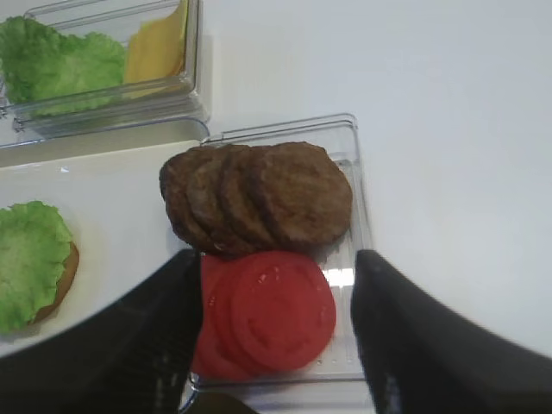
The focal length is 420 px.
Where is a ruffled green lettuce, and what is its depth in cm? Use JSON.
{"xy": [35, 235], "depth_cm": 38.1}
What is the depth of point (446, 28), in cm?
41.6
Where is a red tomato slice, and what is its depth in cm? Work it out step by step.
Location: (282, 305)
Opposite edges: (283, 252), (283, 370)
Span in the image = 370 − 252 = 118 px
Real span ≈ 7.9 cm
Distance from the camera = focal length × real span ÷ span in the image = 420 × 7.9 ÷ 118 = 28.1 cm
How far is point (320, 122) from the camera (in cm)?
39.8
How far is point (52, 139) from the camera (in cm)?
42.5
